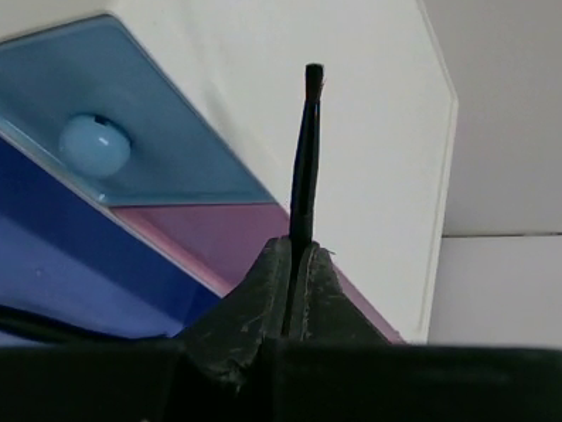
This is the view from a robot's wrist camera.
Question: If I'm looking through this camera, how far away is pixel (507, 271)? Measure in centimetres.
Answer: It's 78.2 cm away.

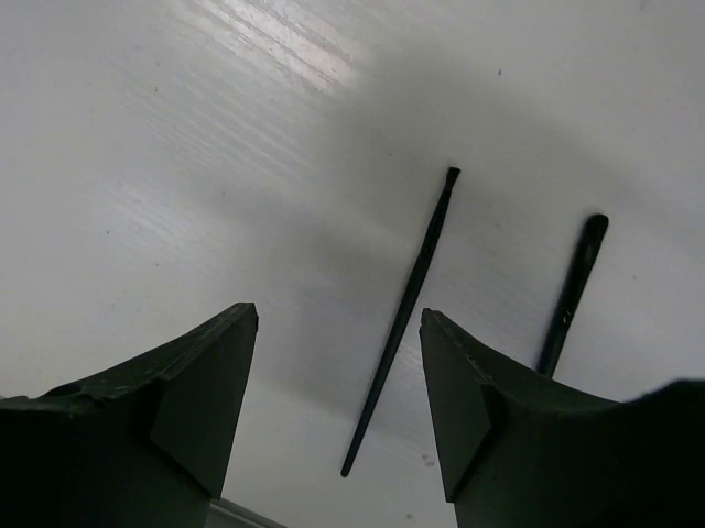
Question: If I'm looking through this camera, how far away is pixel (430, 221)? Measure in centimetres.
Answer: It's 17.7 cm away.

